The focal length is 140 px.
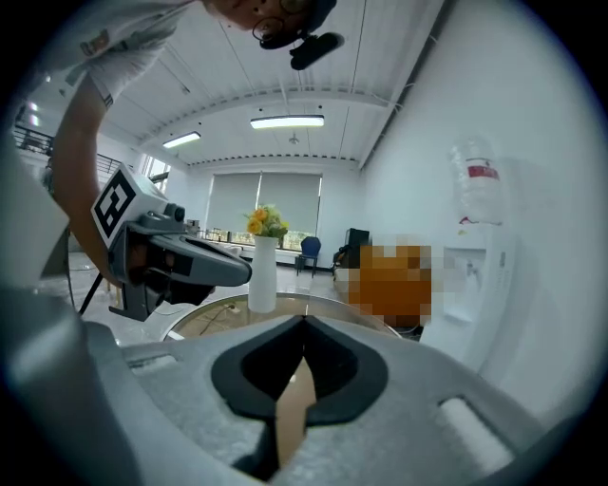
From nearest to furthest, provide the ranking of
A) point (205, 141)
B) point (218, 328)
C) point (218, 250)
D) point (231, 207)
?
point (218, 250)
point (218, 328)
point (205, 141)
point (231, 207)

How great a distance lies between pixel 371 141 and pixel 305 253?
2.743 m

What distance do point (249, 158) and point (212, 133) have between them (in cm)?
131.8

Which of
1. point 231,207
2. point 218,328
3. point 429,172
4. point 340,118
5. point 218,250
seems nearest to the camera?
point 218,250

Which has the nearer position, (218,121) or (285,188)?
(218,121)

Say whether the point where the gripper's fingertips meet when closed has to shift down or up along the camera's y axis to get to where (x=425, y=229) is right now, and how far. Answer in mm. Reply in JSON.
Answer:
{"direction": "up", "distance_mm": 187}

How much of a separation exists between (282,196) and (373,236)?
258.6cm

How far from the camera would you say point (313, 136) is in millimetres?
2694

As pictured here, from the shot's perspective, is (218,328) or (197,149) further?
(197,149)

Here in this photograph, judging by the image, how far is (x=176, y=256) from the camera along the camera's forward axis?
10.9cm

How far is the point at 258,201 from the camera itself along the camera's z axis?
3.866m

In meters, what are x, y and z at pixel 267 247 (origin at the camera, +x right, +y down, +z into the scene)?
(-0.114, 0.012, 0.427)

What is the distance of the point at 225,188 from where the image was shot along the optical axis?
3.916m

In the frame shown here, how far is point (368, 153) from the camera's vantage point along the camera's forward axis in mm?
2721

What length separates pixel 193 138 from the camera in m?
2.102

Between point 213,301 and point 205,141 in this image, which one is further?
point 205,141

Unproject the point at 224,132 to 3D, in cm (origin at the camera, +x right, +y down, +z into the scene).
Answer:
(-182.0, -252.1, 251.3)

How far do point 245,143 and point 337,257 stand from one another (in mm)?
3486

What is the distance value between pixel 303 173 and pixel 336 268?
288.4 centimetres

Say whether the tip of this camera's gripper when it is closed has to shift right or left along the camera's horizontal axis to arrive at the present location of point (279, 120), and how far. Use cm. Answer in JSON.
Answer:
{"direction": "left", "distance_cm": 39.2}

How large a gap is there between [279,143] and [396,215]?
306.0 cm

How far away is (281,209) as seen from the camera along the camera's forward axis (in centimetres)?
382.1

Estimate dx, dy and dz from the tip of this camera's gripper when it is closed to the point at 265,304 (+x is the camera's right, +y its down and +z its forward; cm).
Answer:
(-11.6, 13.7, 31.2)

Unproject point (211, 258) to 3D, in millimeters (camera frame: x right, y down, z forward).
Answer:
(-91, 15, 125)

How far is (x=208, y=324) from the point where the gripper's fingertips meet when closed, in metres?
0.411

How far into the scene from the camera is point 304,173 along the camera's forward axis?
12.217ft

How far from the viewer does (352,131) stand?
2379mm
